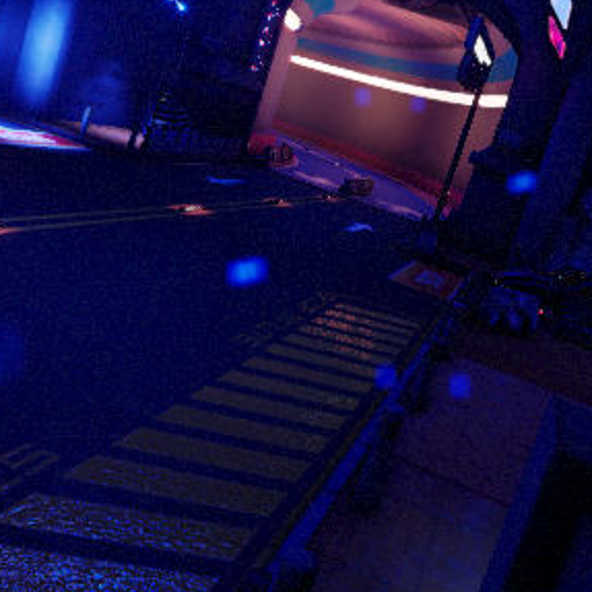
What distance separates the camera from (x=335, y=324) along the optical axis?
12837 millimetres

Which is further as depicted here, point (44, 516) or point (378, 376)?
point (378, 376)

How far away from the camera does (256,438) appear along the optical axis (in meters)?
8.03

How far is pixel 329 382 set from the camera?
10.1 meters

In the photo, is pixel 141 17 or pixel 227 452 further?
pixel 141 17

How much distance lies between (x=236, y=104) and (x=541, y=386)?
23.0 meters

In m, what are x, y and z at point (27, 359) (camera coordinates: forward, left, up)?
(8.43, 3.02, -0.68)

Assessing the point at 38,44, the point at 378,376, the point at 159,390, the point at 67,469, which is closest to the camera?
the point at 67,469

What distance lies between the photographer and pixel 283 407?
8950 mm

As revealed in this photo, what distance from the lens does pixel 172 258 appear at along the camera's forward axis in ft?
46.0

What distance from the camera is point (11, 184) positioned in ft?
52.8

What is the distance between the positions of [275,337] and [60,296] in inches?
129

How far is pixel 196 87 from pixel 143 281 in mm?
20397

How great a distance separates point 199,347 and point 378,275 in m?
8.87

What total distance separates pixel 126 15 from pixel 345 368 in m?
23.1

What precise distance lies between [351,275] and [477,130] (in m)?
32.9

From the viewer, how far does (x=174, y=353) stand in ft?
31.7

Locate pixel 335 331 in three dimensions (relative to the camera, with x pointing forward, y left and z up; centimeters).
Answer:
(1249, -79, -61)

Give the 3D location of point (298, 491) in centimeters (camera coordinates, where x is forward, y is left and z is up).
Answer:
(720, -8, -199)

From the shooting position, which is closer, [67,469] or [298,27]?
[67,469]

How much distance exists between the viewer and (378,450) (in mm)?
6621

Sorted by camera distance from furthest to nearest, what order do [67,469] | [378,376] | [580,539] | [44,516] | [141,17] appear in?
[141,17] → [378,376] → [67,469] → [44,516] → [580,539]

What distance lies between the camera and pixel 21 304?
989 cm
